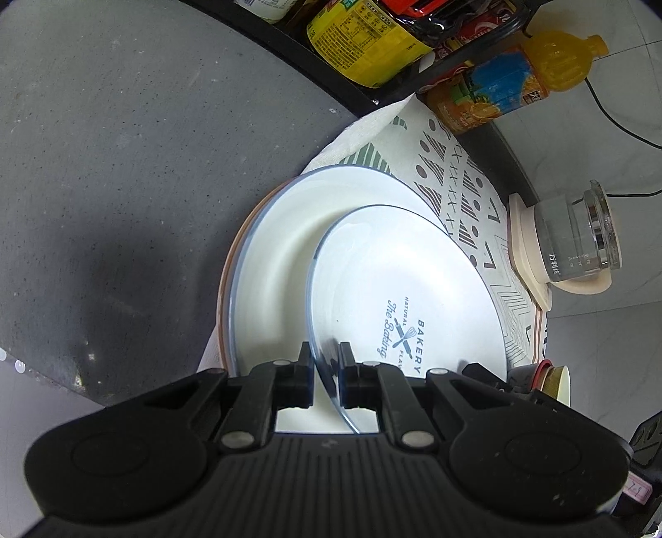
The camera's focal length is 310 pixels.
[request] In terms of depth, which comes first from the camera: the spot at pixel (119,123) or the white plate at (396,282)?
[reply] spot at pixel (119,123)
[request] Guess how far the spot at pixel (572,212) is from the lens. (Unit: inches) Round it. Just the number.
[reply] 14
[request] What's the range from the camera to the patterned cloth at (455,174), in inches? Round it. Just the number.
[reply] 14
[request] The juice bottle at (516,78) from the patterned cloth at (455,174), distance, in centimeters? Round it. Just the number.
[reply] 16
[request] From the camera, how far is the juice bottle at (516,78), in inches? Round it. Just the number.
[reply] 10
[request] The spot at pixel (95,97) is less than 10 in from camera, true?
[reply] yes
